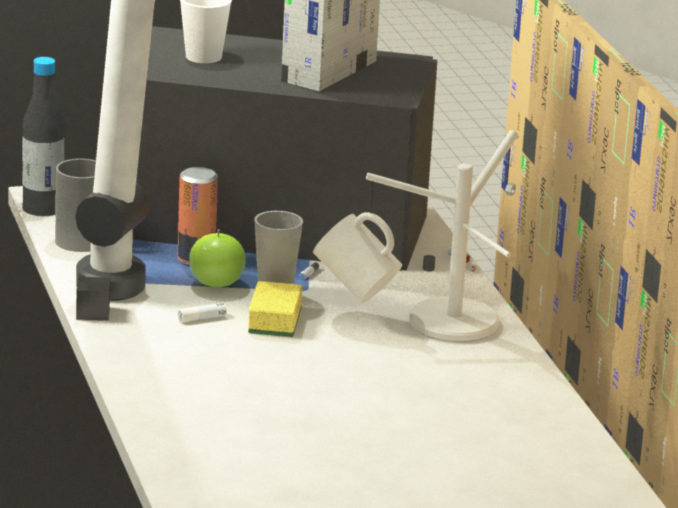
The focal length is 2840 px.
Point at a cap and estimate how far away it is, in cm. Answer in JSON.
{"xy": [429, 262], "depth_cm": 403.0}
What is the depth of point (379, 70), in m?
4.066
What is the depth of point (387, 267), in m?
3.816
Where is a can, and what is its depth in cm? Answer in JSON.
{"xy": [195, 209], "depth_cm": 396.8}
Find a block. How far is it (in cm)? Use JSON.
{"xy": [92, 298], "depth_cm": 381.9}
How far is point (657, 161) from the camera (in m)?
3.854
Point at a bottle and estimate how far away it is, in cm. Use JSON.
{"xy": [42, 142], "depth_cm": 409.8}
